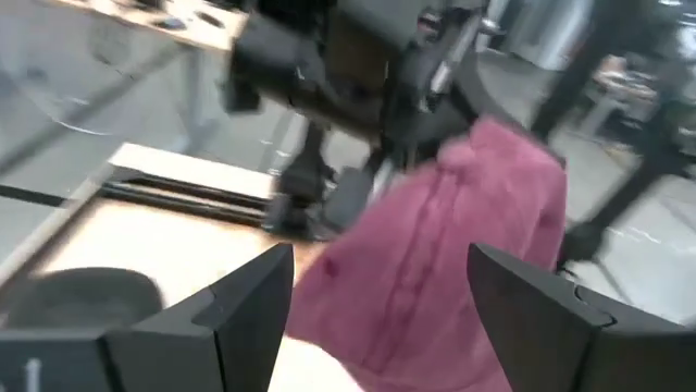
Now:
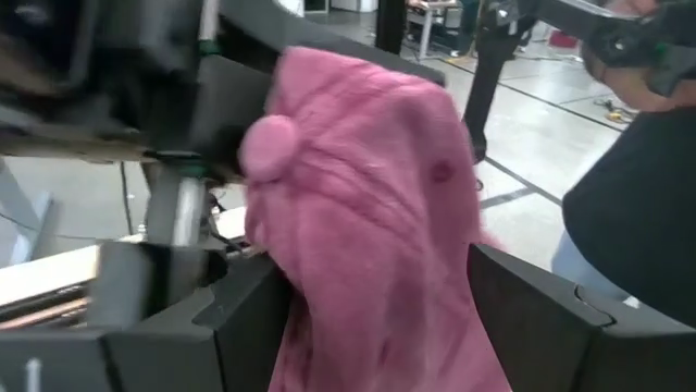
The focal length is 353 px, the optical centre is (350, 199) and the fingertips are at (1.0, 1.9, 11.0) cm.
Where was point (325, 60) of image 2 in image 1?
[499, 131]
